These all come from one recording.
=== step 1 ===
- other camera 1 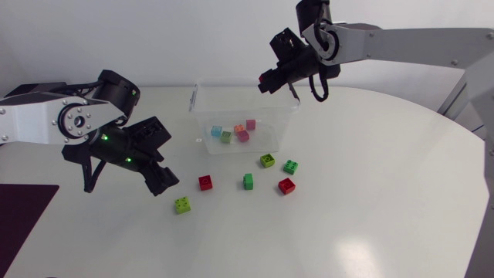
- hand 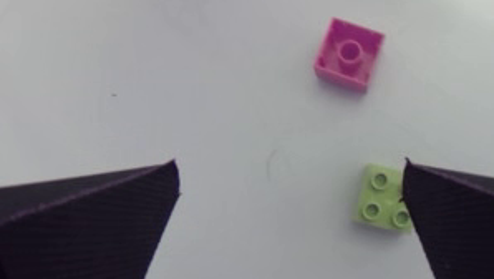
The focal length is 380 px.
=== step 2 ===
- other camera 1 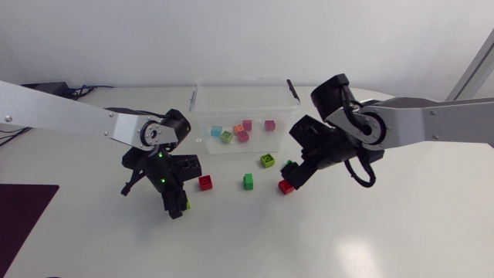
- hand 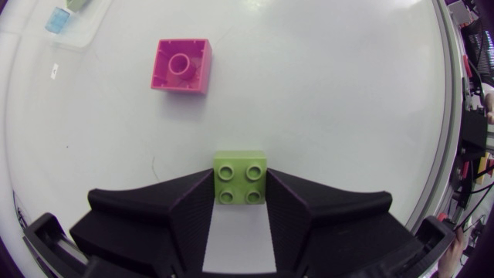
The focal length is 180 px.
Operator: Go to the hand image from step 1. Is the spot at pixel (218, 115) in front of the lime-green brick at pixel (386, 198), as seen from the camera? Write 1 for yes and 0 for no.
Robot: 0
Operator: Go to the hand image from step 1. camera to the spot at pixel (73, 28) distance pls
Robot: 27.4 cm.
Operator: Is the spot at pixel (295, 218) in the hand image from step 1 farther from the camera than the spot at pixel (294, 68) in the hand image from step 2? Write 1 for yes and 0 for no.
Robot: 1
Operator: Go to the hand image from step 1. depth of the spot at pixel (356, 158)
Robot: 20.7 cm.
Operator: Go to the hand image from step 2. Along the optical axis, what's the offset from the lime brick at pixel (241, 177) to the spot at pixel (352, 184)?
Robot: 2.4 cm.
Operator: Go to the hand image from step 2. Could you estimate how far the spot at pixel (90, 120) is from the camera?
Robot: 11.6 cm.
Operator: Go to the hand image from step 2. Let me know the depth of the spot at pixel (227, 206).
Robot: 12.1 cm.
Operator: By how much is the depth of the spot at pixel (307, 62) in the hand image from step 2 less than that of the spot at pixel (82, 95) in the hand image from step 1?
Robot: 14.9 cm.
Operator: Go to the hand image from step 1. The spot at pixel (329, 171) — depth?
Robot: 21.0 cm.
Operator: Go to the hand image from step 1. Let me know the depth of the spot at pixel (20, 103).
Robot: 28.1 cm.
